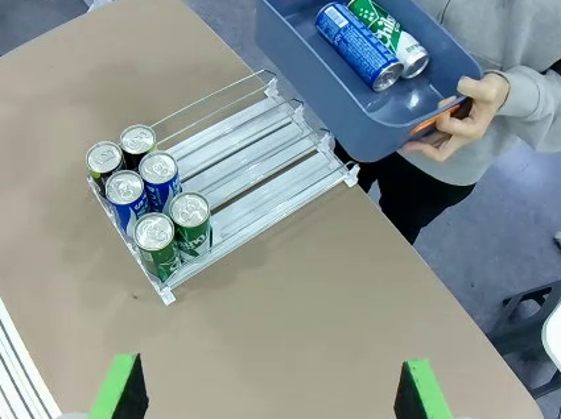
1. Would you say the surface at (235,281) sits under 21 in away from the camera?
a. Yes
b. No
b
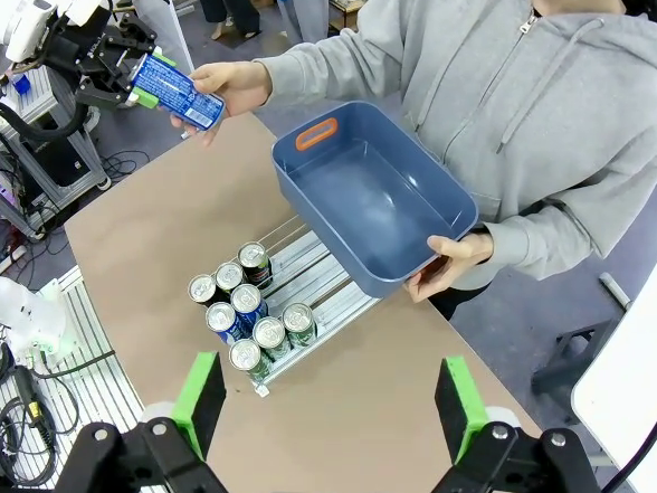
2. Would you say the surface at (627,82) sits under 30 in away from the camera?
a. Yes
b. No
a
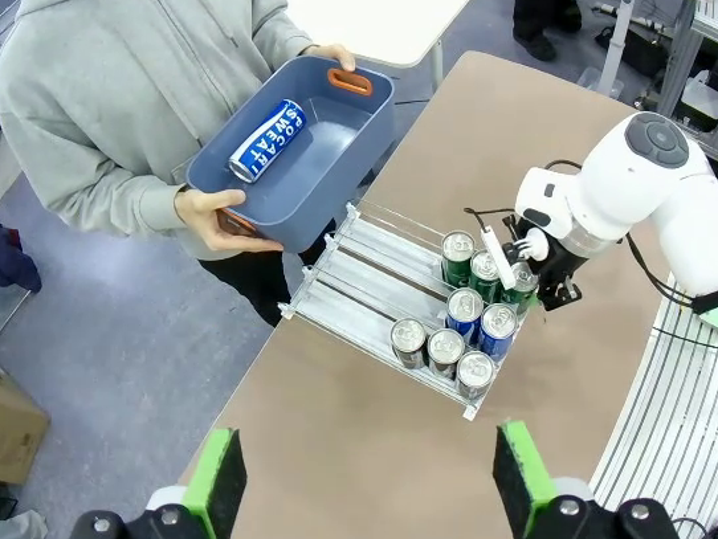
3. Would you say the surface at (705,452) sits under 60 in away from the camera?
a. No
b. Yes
b
